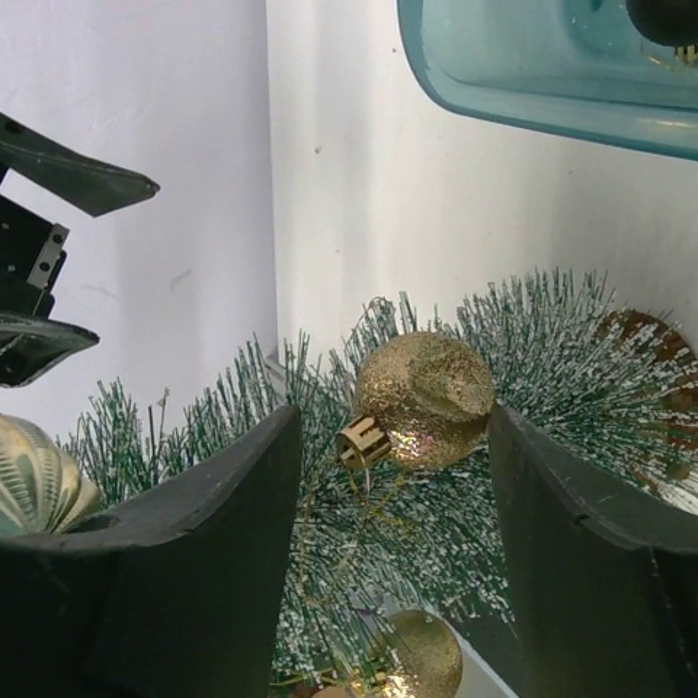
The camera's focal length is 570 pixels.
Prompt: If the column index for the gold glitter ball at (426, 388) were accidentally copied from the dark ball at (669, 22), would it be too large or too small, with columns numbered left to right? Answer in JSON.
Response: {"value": "too large"}

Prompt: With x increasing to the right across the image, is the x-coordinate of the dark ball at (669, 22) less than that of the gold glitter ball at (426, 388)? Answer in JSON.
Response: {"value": "no"}

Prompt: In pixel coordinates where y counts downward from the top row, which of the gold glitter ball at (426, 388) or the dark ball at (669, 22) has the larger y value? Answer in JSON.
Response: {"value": "the gold glitter ball"}

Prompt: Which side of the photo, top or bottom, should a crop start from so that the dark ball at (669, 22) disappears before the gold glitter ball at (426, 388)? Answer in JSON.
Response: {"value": "top"}

